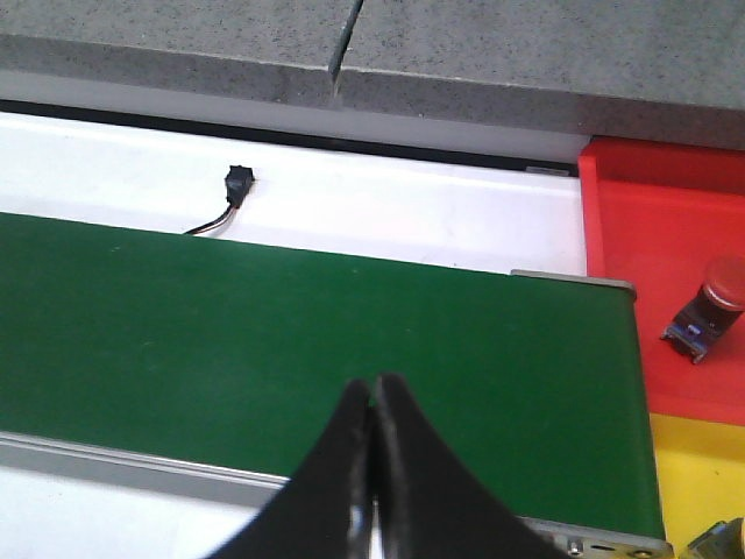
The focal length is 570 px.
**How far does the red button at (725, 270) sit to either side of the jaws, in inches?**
For the red button at (725, 270): 8.6in to the right.

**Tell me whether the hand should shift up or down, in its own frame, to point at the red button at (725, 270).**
In the gripper frame, the vertical direction toward the red button at (725, 270) is down.

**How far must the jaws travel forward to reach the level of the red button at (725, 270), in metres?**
Close to 0.241m.

